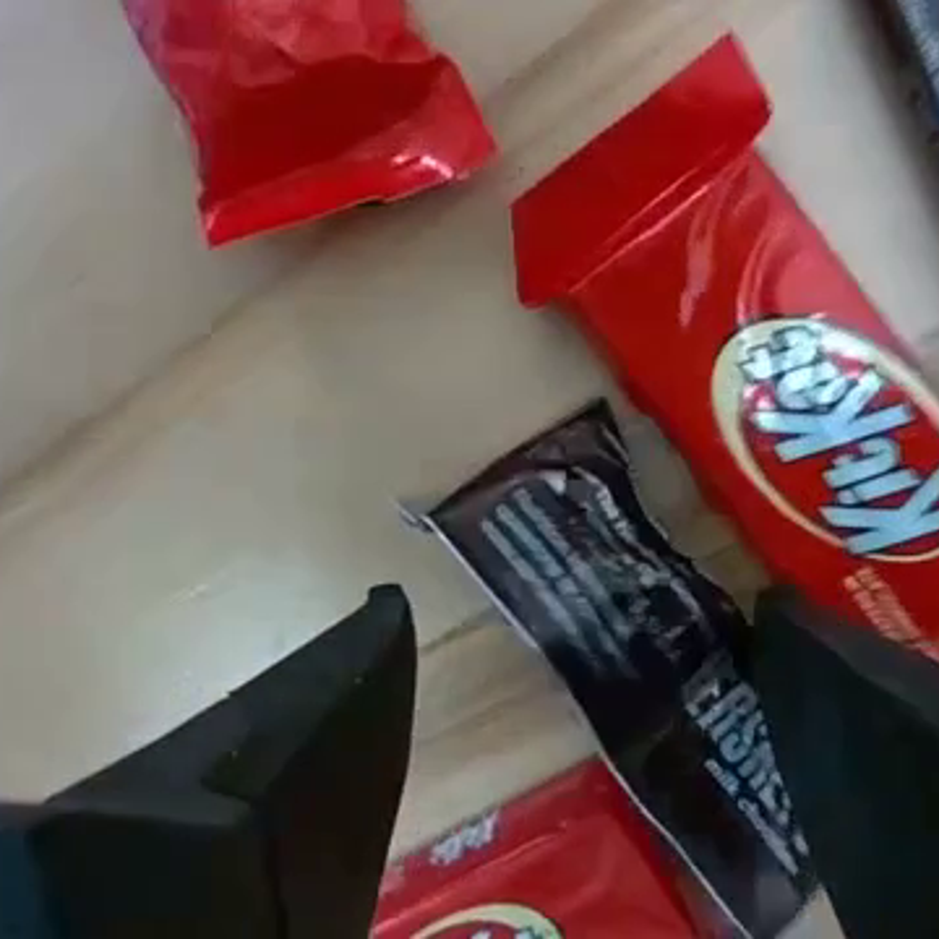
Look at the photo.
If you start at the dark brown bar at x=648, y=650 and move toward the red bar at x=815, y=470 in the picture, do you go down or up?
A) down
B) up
B
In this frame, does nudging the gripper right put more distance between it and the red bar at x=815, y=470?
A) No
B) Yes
A
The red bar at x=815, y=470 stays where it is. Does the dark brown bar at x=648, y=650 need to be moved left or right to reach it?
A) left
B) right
B
